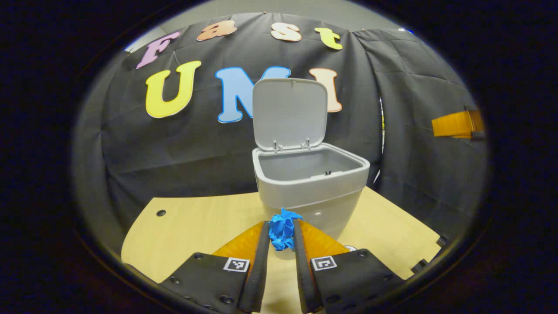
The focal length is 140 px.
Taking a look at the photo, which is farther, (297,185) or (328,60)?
(328,60)

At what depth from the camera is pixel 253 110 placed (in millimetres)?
332

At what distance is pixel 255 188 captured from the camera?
74.8 cm

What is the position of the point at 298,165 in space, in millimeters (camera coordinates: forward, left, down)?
(410, -61, 20)

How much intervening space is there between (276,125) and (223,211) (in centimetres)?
42.0

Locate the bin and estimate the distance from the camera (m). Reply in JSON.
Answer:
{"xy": [311, 183], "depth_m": 0.191}

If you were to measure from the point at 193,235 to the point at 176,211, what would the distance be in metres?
0.214

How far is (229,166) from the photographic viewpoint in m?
0.683

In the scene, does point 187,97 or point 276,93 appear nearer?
point 276,93

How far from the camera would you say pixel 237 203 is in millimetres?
553

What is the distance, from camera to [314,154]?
40.6cm

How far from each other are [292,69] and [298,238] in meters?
0.873

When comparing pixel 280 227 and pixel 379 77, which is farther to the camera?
pixel 379 77

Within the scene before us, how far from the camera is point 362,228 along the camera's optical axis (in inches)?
13.27

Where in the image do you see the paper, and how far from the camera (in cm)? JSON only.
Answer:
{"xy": [282, 227], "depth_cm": 11.8}

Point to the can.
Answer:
(350,248)

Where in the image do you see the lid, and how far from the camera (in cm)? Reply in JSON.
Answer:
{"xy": [290, 112], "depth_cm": 35.6}

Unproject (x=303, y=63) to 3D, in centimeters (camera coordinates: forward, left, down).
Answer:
(65.6, -15.3, -66.8)

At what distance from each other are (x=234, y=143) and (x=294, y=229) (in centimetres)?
62.4

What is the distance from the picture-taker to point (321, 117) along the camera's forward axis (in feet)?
1.236

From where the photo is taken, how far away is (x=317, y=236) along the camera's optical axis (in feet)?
0.309
